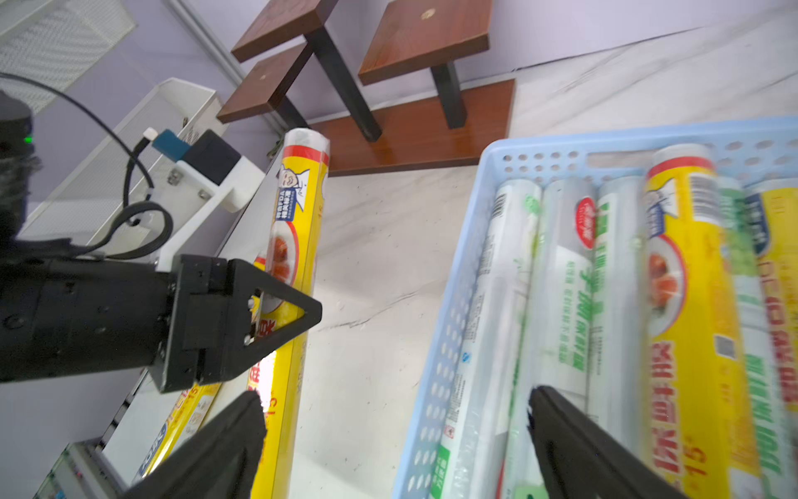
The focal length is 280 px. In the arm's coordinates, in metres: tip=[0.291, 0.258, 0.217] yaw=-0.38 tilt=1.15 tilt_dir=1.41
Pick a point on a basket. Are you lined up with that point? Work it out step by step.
Basket: at (613, 151)
Where the gripper would land if lowered straight down: (483, 438)
Offset right in the image ≈ 0.156 m
Offset up in the image ≈ 0.198 m
Image right, in the arm's axes = (cos(yaw), sin(yaw)) = (cos(-0.38), sin(-0.38)) = (0.929, -0.371)
Image up, in the arm's axes = (-sin(yaw), cos(yaw)) = (0.371, 0.929)
Move = offset right × image right + offset up × image up = 0.156 × (0.929, -0.371) + 0.198 × (0.371, 0.929) = (0.218, 0.126) m
Goal = tip + move = (0.291, 0.258) + (0.218, 0.126) = (0.509, 0.384) m
Distance to move = √(0.218² + 0.126²) = 0.252 m
Lined up (within 0.02 m)? 0.252 ≥ 0.02, so no
